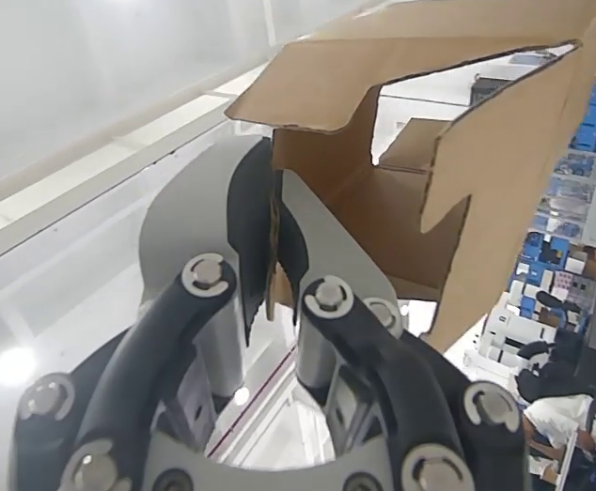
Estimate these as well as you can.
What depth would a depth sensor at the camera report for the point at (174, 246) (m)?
0.10 meters
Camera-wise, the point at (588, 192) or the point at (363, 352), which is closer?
the point at (363, 352)
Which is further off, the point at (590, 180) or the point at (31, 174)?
the point at (590, 180)
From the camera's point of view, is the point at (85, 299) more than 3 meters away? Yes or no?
yes
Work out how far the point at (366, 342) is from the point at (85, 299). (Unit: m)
6.13 meters
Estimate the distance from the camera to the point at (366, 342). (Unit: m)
0.08 meters
